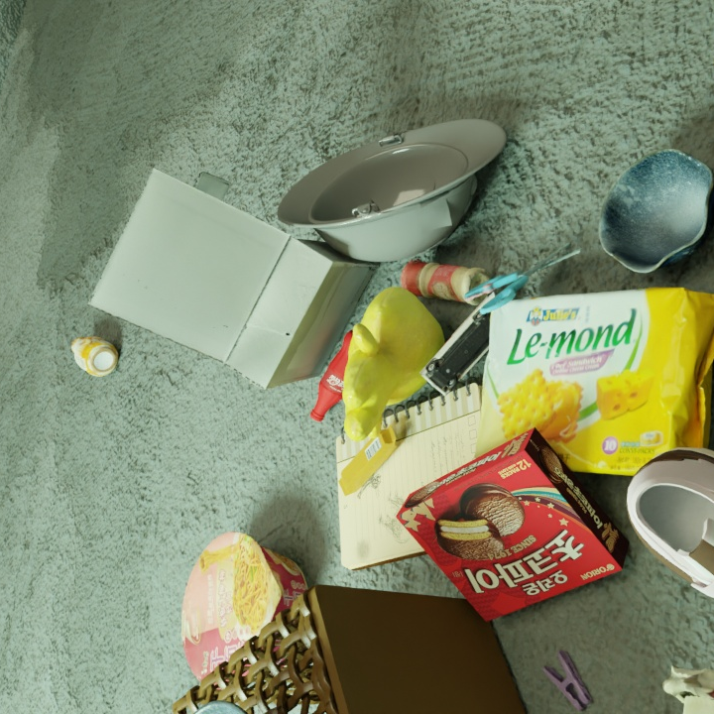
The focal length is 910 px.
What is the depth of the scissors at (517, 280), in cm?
88.1
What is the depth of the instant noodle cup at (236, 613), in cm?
107.9
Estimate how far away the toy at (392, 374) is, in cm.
95.1
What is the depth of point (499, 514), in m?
0.78
